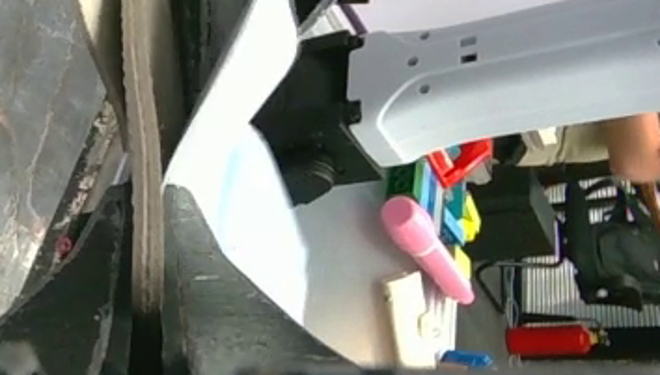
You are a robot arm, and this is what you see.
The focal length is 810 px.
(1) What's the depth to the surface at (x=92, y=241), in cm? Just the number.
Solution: 10.9
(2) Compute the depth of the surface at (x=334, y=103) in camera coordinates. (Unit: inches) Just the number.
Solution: 18.0
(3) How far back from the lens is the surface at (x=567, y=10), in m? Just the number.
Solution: 0.427
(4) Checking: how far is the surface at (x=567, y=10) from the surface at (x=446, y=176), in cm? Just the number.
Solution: 51.6
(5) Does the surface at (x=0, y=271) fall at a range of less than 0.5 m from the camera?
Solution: yes
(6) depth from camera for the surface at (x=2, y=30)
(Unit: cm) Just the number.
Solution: 41.4
